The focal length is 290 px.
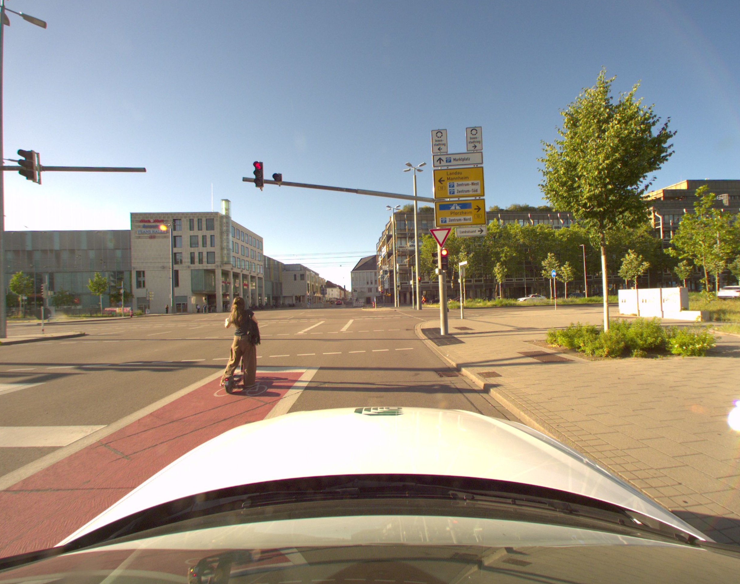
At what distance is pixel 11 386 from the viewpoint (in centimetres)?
536

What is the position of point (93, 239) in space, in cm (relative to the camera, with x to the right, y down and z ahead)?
(-5643, -1065, 6098)

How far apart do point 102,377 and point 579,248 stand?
7240 cm

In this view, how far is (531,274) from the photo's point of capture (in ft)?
227

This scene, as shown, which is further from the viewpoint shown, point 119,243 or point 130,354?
point 119,243

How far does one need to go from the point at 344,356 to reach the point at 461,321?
34.1ft

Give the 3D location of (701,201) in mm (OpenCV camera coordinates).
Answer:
(20138, -5424, 17476)

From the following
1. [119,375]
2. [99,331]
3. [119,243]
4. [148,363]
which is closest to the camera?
[119,375]

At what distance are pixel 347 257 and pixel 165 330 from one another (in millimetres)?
23688

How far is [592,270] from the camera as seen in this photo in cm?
5881

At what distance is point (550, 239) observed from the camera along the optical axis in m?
59.0

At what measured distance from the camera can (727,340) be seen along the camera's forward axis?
6.88m

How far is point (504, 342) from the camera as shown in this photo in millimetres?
8558

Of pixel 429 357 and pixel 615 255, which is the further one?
pixel 615 255

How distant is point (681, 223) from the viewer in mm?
18483

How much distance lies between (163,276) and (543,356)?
2844 inches

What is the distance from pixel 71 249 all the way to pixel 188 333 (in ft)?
233

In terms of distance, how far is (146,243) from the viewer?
61.4 metres

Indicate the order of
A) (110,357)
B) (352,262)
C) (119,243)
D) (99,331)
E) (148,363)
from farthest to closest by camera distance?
(119,243) → (352,262) → (99,331) → (110,357) → (148,363)

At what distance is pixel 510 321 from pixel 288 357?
12.0 meters

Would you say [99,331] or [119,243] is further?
[119,243]

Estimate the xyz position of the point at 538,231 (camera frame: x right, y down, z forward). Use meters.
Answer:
(32.74, -11.56, 56.39)

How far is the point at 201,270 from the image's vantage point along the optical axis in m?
62.1
